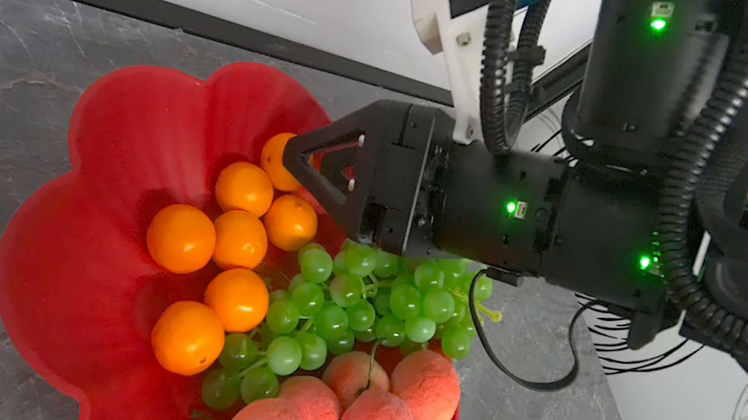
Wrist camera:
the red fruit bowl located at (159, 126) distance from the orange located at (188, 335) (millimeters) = 100
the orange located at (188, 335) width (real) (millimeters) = 32
